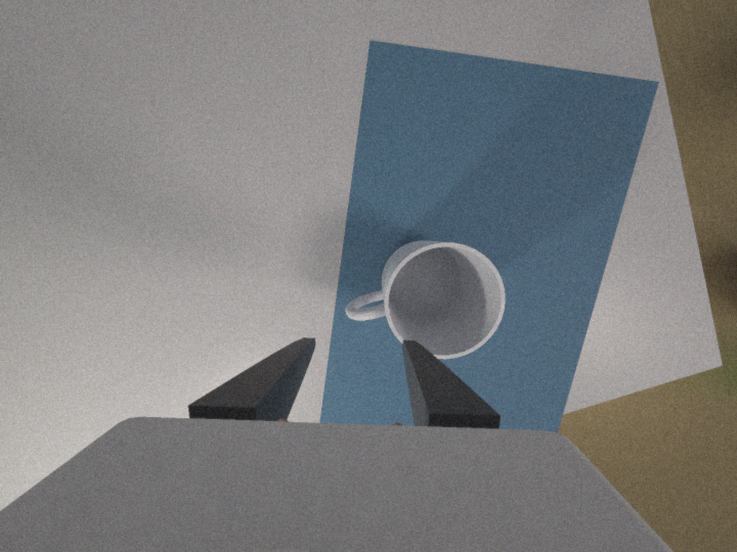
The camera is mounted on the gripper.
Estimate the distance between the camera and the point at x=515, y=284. I'd say 290 millimeters.
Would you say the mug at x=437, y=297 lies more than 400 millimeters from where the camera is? no
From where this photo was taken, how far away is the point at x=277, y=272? I'd estimate 296 millimeters.
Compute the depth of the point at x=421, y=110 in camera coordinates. The depth is 266 millimeters.
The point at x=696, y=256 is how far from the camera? 281 millimeters.
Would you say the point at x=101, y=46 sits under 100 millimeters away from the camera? no
